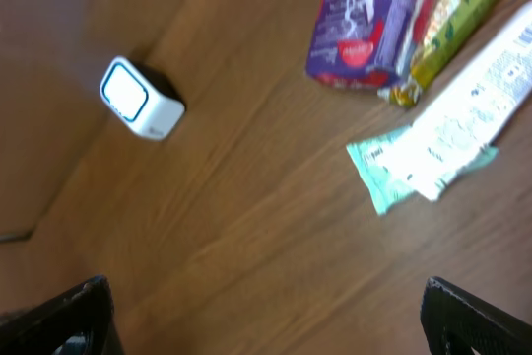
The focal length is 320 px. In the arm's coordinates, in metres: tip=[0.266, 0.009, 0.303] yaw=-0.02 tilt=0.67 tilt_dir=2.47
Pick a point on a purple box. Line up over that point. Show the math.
Purple box: pixel (363, 26)
Spot straight below the gripper: (415, 198)
Offset right in the picture: about -0.038 m
Offset up in the picture: about 0.169 m
Picture right, in the arm's axes = (cos(yaw), sin(yaw)) = (cos(-0.02), sin(-0.02)) = (1.000, -0.020)
Picture up, in the arm's axes = (-sin(yaw), cos(yaw)) = (0.020, 1.000)
Move = offset right * picture right + offset up * picture up = -0.038 * (1.000, -0.020) + 0.169 * (0.020, 1.000) = (-0.035, 0.170) m
Target = tip + move = (0.266, 0.009) + (-0.035, 0.170) = (0.231, 0.179) m
Distance to move = sqrt((-0.035)^2 + 0.170^2) = 0.174 m
Lined up before the move (within 0.02 m)? 0.174 >= 0.02, so no
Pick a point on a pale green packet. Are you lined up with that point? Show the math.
Pale green packet: pixel (389, 190)
Spot straight below the gripper: (415, 198)
Offset right in the picture: about -0.026 m
Offset up in the picture: about 0.007 m
Picture right, in the arm's axes = (cos(yaw), sin(yaw)) = (cos(-0.02), sin(-0.02)) = (1.000, -0.020)
Picture up, in the arm's axes = (-sin(yaw), cos(yaw)) = (0.020, 1.000)
Move = offset right * picture right + offset up * picture up = -0.026 * (1.000, -0.020) + 0.007 * (0.020, 1.000) = (-0.026, 0.008) m
Target = tip + move = (0.266, 0.009) + (-0.026, 0.008) = (0.240, 0.017) m
Distance to move = sqrt((-0.026)^2 + 0.008^2) = 0.027 m
Lined up (within 0.02 m)? 0.027 >= 0.02, so no
